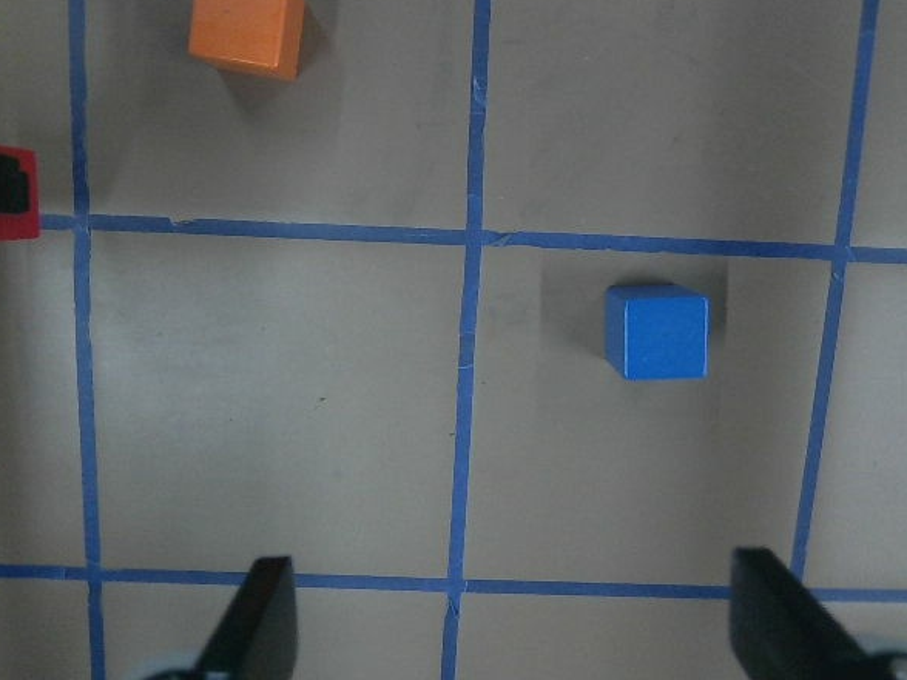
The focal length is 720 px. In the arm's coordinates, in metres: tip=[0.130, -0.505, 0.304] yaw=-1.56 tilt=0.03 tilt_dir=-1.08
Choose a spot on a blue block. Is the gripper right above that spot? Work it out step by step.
Blue block: pixel (659, 321)
Where the gripper would land: (464, 353)
Error right in the picture ~ 0.110 m
Error up in the picture ~ 0.023 m
Picture right, in the arm's axes = (cos(yaw), sin(yaw)) = (cos(-1.56), sin(-1.56)) = (0.011, -1.000)
Picture up, in the arm's axes = (-sin(yaw), cos(yaw)) = (1.000, 0.011)
Move = error right * picture right + error up * picture up = 0.110 * (0.011, -1.000) + 0.023 * (1.000, 0.011) = (0.024, -0.110) m
New position = tip + move = (0.130, -0.505) + (0.024, -0.110) = (0.154, -0.615) m
Distance to move = sqrt(0.024**2 + (-0.110)**2) = 0.113 m
Lined up (within 0.02 m)? 0.113 >= 0.02, so no
